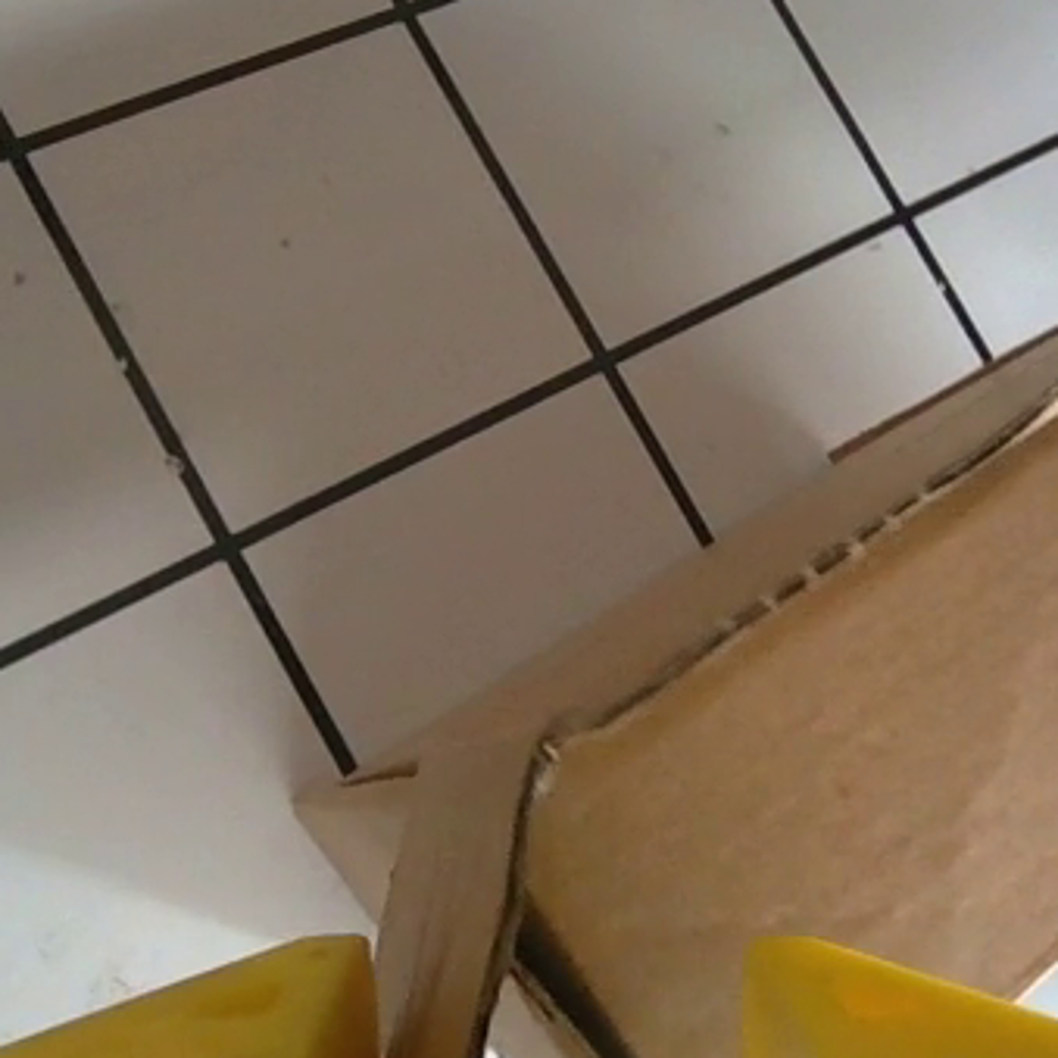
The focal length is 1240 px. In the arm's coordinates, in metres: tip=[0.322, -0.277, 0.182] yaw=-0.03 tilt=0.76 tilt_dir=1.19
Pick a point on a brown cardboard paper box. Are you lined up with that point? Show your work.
Brown cardboard paper box: at (906, 725)
Going straight down, the gripper lands at: (293, 906)
Gap right in the picture ~ 0.044 m
Gap up in the picture ~ 0.023 m
Picture right, in the arm's axes = (cos(yaw), sin(yaw)) = (cos(-0.03), sin(-0.03)) = (1.000, -0.030)
Picture up, in the arm's axes = (-sin(yaw), cos(yaw)) = (0.030, 1.000)
Move = gap right * picture right + gap up * picture up = 0.044 * (1.000, -0.030) + 0.023 * (0.030, 1.000) = (0.045, 0.022) m
Target = tip + move = (0.322, -0.277) + (0.045, 0.022) = (0.367, -0.255) m
Length of the move = sqrt(0.045**2 + 0.022**2) = 0.050 m
Lined up (within 0.02 m)? 0.050 >= 0.02, so no
